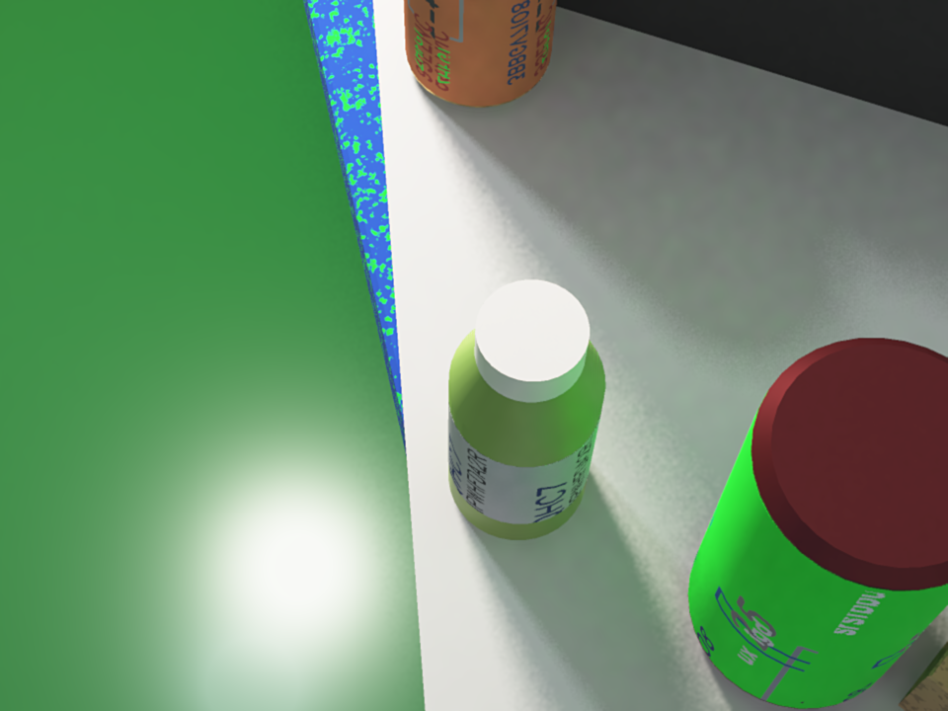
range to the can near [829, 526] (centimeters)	37.5
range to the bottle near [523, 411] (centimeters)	42.8
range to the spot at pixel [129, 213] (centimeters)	149.4
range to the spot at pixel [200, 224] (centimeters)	149.0
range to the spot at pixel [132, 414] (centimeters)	140.4
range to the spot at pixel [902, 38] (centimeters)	54.2
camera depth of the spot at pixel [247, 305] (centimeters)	145.3
